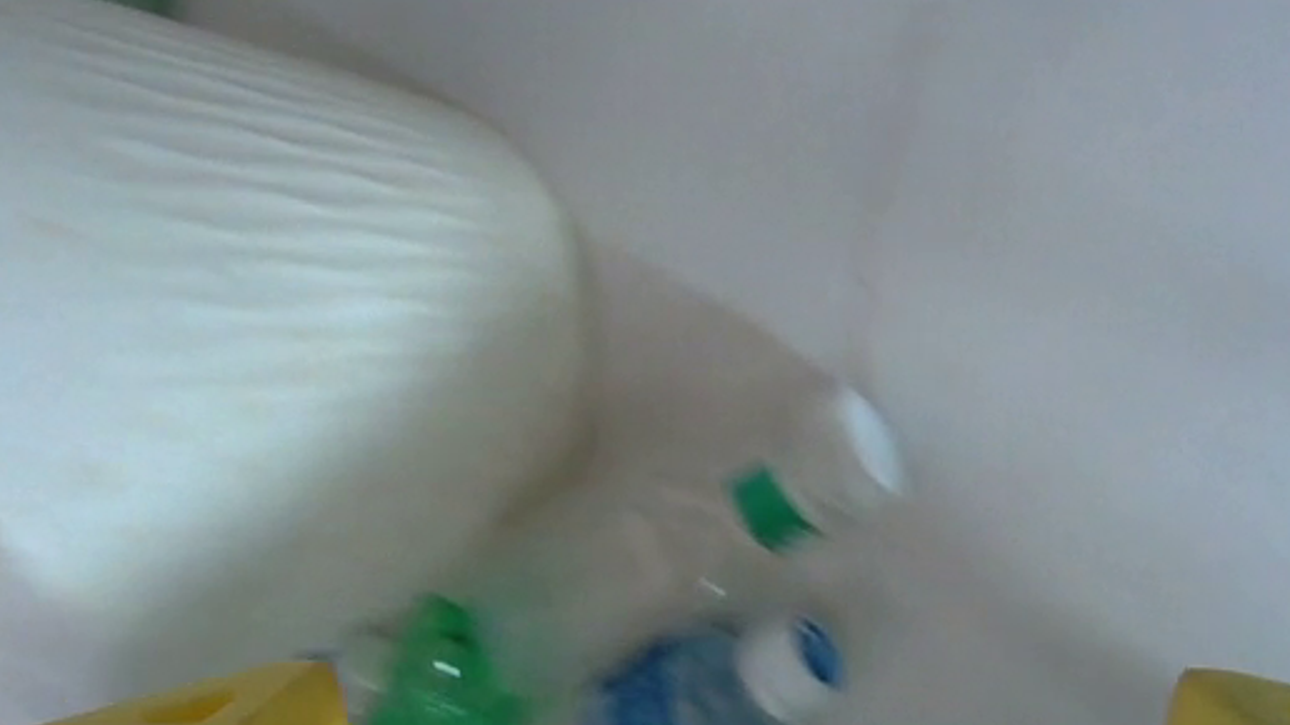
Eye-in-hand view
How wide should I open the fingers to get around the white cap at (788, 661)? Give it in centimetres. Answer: I'd say 3.5 centimetres.
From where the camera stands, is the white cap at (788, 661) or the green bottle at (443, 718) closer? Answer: The nearer one is the white cap.
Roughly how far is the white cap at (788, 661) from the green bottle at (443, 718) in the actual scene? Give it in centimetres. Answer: About 15.3 centimetres.
